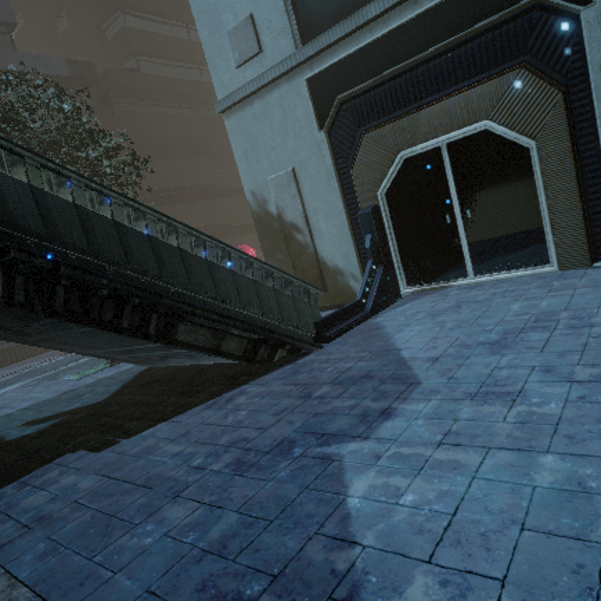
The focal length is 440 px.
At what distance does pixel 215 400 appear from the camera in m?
6.65

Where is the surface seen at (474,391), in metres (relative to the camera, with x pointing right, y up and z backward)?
(1.79, -0.94, -4.45)

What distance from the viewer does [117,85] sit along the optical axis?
2826 cm

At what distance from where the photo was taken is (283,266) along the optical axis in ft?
43.2

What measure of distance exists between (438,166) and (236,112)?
6.12 m

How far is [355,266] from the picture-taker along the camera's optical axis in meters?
11.6

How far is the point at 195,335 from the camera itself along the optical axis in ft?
22.1

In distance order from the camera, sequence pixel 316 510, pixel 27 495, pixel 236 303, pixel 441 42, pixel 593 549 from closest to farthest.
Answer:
pixel 593 549, pixel 316 510, pixel 27 495, pixel 236 303, pixel 441 42

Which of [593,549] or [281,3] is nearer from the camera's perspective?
[593,549]

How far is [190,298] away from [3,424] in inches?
225

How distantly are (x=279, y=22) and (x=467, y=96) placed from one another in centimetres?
519

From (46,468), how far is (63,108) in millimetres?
9462

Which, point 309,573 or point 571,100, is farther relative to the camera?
point 571,100

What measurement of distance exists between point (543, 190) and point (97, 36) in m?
34.4

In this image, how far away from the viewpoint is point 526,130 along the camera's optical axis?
840cm

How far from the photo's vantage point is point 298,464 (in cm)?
401

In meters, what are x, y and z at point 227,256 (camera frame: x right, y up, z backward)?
(-1.16, 0.69, -7.25)

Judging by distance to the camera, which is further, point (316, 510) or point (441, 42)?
point (441, 42)

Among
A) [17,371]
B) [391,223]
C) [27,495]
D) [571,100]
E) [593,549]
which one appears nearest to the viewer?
[593,549]

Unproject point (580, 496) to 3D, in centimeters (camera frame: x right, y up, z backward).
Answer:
(172, -120, -260)

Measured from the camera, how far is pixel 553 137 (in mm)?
8167

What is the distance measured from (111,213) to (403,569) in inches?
210

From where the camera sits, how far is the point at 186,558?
3.13m
